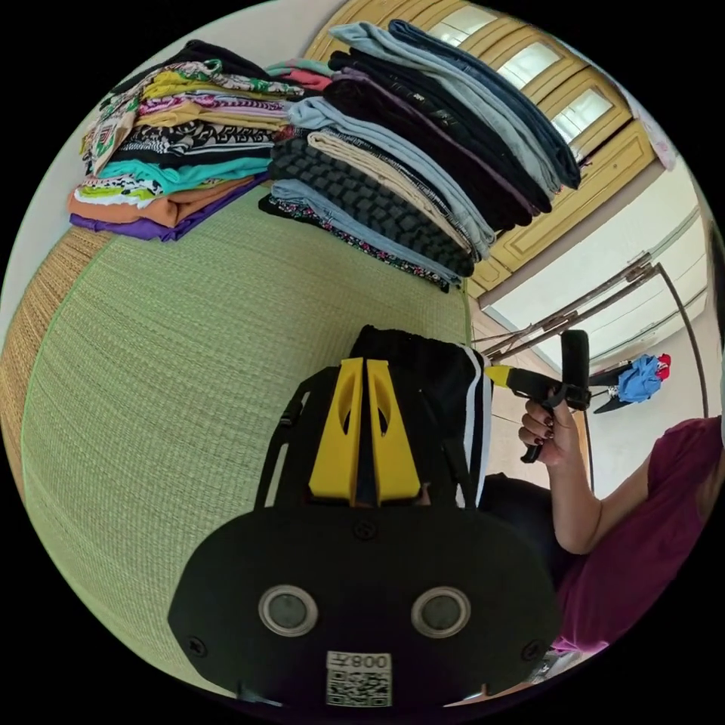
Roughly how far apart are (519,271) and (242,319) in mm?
2479

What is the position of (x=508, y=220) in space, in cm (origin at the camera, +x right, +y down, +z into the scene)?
(32.5, -34.0, 35.0)

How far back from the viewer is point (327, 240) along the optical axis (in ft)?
1.343

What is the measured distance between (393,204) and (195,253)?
1.216 ft

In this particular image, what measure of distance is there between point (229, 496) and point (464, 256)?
1.927 ft

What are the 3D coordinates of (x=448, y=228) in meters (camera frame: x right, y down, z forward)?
(0.173, -0.295, 0.373)

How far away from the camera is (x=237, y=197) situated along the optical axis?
0.343 metres

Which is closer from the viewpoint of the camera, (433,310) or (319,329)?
(319,329)

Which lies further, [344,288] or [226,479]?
[344,288]

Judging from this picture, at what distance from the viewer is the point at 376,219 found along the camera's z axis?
0.347m

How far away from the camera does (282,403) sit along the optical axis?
0.259m

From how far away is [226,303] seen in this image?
0.269m

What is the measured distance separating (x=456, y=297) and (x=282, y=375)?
0.479 m

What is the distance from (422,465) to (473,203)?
1.686 ft

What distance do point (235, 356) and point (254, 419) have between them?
8.9cm

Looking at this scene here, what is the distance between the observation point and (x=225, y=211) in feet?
1.068

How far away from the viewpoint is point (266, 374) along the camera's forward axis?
26.1 cm

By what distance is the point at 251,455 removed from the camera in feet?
0.713

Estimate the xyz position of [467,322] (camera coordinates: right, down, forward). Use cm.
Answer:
(25.5, -11.8, 50.0)

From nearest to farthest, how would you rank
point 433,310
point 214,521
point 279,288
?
point 214,521 < point 279,288 < point 433,310

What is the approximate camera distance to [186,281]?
0.809 feet

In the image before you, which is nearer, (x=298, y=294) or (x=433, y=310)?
(x=298, y=294)

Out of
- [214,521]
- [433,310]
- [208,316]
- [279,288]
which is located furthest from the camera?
[433,310]
